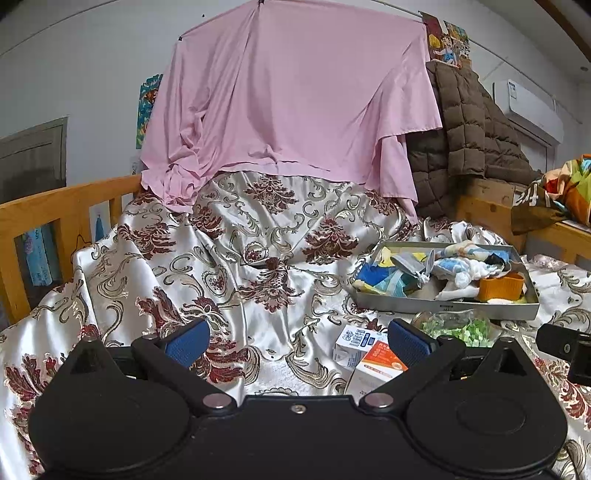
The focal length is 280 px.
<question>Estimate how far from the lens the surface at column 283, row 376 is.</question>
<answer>28.5cm.</answer>
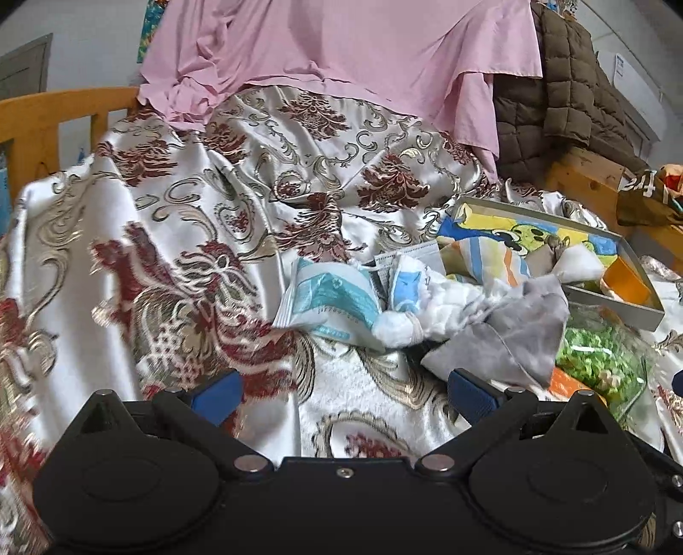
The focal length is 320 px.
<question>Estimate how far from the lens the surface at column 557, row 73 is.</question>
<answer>56.2cm.</answer>
